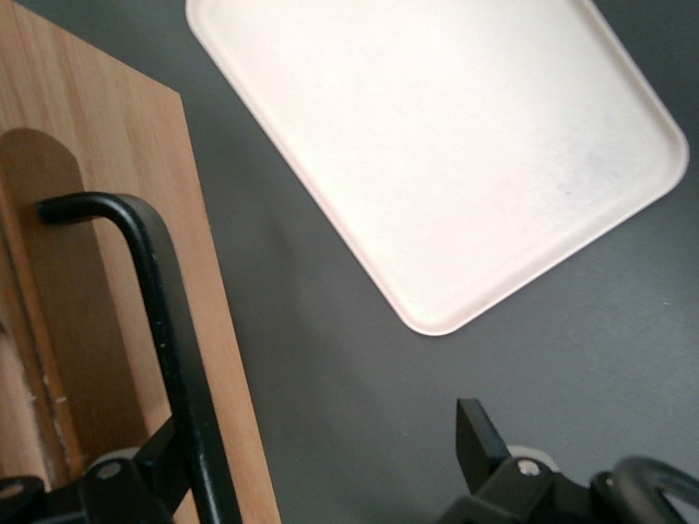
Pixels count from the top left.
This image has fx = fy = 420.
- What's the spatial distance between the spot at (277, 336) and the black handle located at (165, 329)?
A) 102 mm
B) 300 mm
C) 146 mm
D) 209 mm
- B
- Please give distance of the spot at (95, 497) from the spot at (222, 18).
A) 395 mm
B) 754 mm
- A
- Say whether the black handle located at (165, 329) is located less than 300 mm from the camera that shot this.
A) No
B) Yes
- B
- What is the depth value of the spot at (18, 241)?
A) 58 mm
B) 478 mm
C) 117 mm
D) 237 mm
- C
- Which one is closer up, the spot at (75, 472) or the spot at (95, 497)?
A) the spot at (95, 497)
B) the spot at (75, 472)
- A
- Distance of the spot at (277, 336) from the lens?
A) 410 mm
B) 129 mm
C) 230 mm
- A
